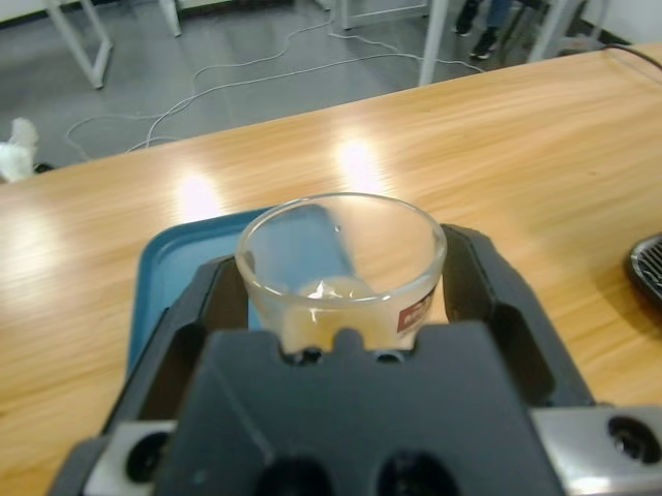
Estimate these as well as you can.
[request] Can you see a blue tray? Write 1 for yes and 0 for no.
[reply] 1
